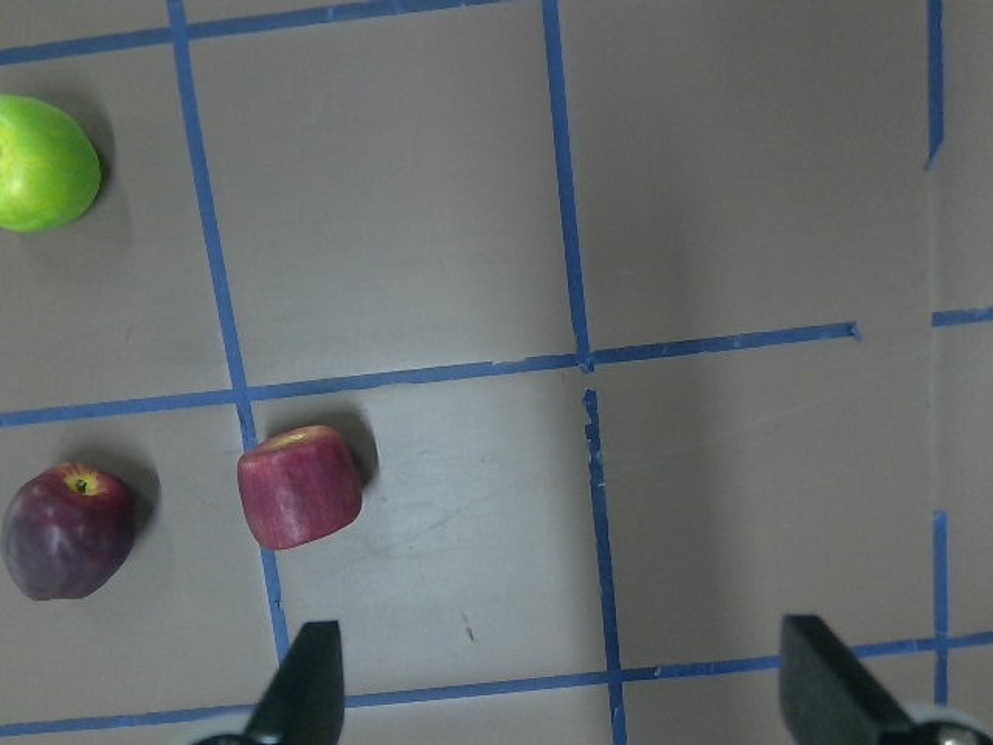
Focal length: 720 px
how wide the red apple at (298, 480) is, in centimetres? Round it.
7 centimetres
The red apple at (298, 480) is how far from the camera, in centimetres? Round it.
44 centimetres
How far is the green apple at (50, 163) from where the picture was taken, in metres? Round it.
0.42 metres
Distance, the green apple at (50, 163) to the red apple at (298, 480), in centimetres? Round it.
24 centimetres
